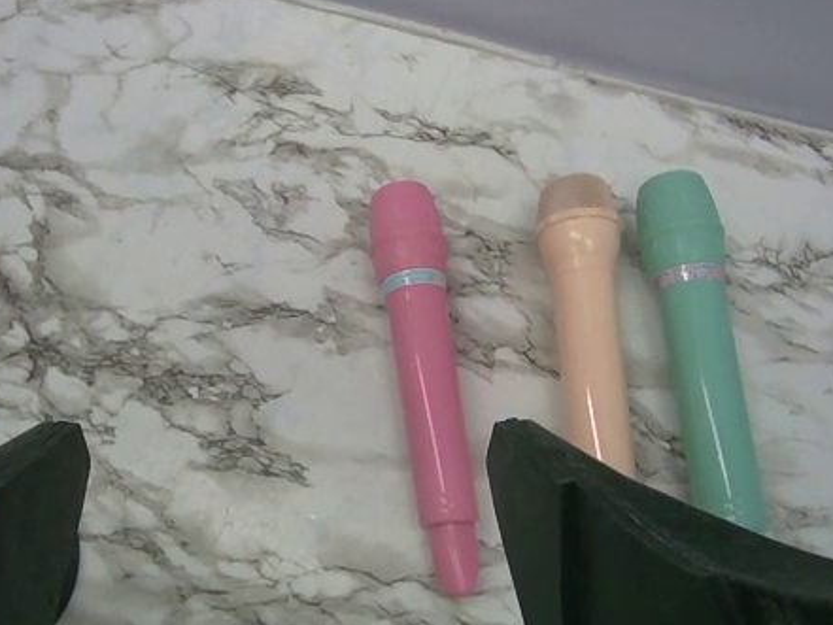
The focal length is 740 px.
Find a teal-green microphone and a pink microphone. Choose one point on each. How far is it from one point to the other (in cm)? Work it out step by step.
Teal-green microphone: at (682, 238), depth ≈ 40.5 cm
Pink microphone: at (407, 223), depth ≈ 42.9 cm
Gap across the image ≈ 14.9 cm
Depth gap = 42.9 - 40.5 = 2.4 cm
Distance = sqrt(gap across the image^2 + depth gap^2) = sqrt(14.9^2 + 2.4^2) = 15.1 cm
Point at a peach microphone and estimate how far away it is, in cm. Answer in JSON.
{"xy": [578, 216], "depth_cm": 41.1}
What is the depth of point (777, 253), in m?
0.43
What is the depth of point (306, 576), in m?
0.40
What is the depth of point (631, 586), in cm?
8.4
